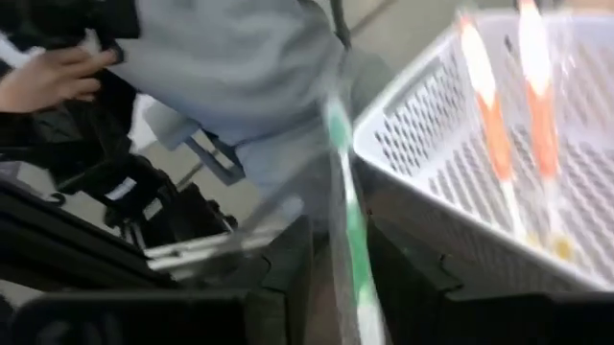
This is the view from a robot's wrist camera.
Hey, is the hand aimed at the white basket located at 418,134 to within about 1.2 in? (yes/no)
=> No.
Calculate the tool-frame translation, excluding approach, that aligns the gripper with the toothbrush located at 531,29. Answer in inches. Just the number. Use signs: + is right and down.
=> [+5.4, -2.9]
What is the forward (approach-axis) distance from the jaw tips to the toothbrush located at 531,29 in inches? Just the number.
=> 5.1
